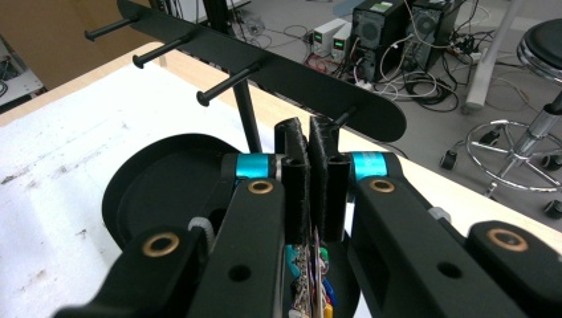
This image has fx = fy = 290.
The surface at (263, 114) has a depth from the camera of 43.4 cm.
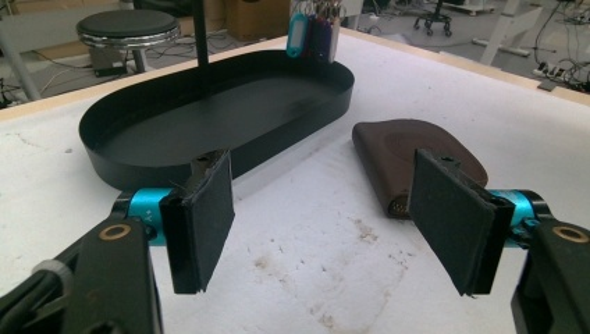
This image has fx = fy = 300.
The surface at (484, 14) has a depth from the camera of 382.2 cm.
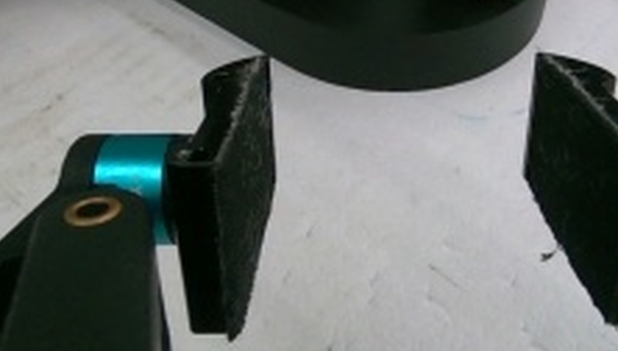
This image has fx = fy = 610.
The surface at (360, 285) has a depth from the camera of 19.6 cm.
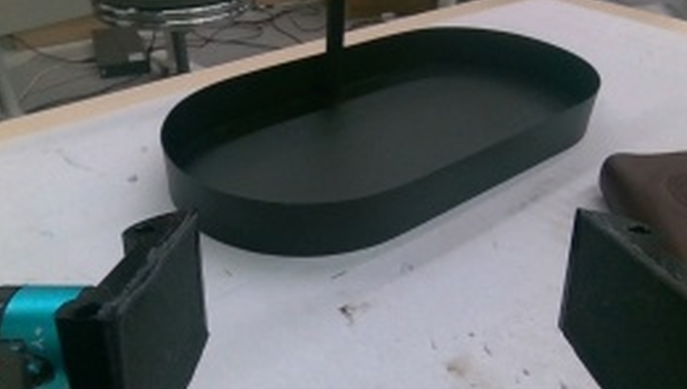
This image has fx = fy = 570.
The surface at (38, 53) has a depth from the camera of 221.6 cm.
